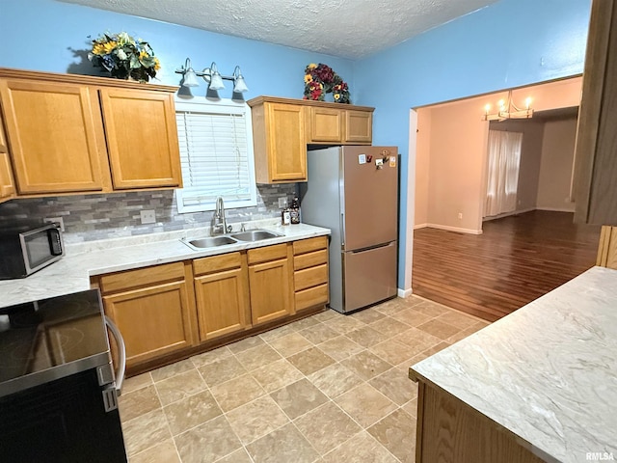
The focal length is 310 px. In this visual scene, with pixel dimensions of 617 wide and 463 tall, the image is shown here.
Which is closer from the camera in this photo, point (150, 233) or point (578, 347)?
point (578, 347)

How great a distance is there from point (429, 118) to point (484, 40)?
4673 millimetres

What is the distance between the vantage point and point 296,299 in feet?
10.0

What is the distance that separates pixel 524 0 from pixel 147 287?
3.45 meters

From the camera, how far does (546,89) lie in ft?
18.7

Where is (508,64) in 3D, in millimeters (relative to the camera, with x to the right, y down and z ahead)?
(1554, -1300, 2430)

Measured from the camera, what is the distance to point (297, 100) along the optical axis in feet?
9.85

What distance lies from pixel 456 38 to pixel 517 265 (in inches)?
128

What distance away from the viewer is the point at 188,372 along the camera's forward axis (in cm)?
239

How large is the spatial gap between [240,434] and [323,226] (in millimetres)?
2002

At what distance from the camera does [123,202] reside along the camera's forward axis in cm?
261

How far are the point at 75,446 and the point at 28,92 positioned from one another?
2035 millimetres

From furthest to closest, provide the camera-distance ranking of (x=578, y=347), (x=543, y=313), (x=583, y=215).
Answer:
(x=543, y=313) > (x=578, y=347) > (x=583, y=215)

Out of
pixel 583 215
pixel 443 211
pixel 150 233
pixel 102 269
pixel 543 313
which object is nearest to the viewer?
pixel 583 215

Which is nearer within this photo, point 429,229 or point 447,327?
point 447,327

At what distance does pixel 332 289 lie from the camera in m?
3.33

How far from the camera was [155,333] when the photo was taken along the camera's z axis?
7.70ft

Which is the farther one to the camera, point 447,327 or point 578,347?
point 447,327

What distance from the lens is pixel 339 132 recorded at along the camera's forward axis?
3.35 m

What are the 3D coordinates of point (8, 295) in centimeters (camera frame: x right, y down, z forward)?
(-157, 33, 163)

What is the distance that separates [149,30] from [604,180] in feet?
10.2

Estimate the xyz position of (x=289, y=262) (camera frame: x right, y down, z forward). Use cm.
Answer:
(-18, 30, 296)

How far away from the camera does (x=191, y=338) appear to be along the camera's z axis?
98.4 inches
